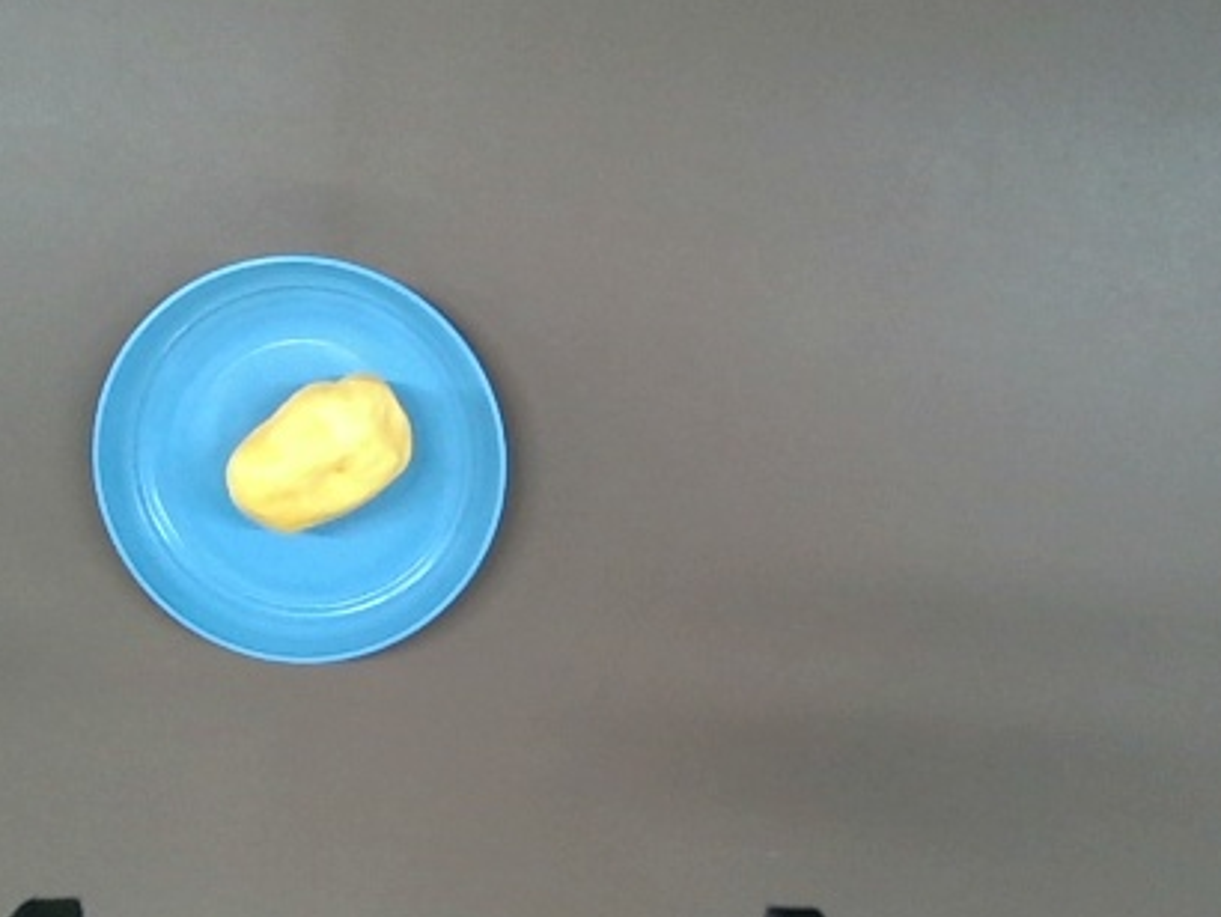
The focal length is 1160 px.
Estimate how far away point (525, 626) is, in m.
0.600
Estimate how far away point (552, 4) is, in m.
0.544
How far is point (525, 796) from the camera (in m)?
0.617
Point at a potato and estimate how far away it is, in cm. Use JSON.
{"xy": [320, 454], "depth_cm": 52.2}
